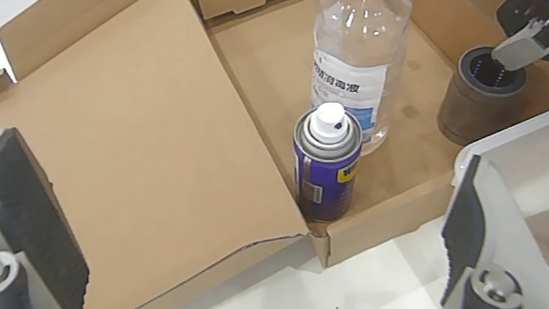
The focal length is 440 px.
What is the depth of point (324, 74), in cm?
30.1
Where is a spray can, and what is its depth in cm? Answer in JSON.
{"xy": [327, 137], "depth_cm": 26.5}
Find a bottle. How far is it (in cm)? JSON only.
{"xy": [364, 14], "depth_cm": 26.3}
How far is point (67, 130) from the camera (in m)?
0.39
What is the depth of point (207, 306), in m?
0.32
